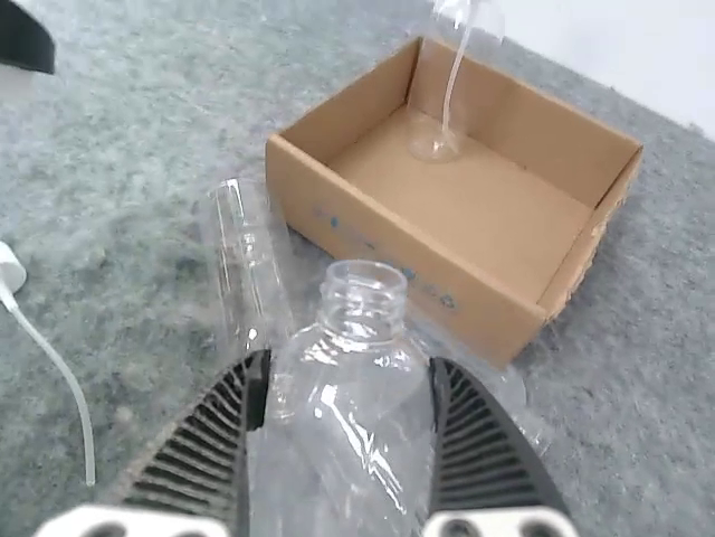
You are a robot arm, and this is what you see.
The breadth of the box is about 0.19 metres.
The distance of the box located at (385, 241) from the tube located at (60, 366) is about 0.17 metres.
